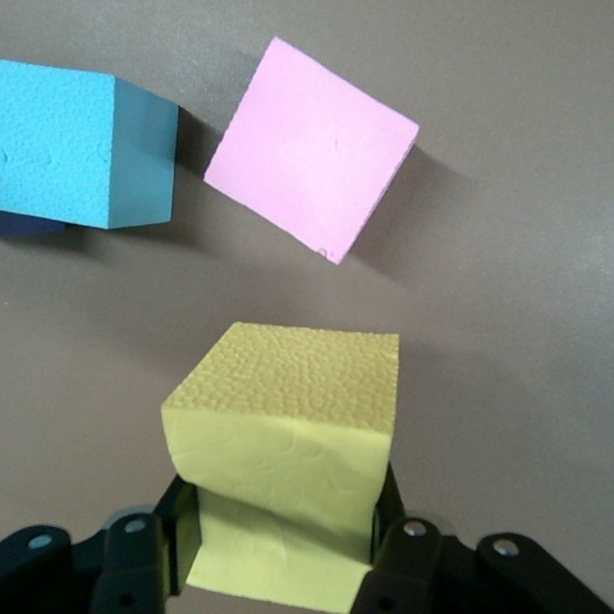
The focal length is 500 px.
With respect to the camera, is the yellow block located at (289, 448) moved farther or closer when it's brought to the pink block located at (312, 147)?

farther

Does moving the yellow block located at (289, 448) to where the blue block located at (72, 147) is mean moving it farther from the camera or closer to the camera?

farther

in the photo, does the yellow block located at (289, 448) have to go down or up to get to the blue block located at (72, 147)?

up

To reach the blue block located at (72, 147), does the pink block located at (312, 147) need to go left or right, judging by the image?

left

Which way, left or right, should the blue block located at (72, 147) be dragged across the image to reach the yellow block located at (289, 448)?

right

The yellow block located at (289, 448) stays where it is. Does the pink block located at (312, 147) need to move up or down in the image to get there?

down

